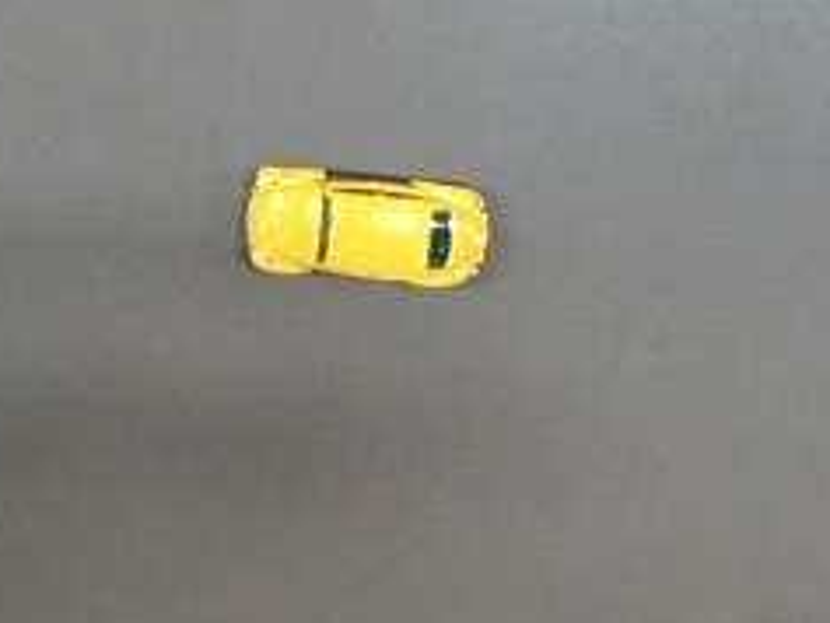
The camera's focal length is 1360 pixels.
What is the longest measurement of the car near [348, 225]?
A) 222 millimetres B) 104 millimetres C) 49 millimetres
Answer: B
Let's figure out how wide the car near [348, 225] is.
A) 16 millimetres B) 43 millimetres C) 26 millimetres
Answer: B
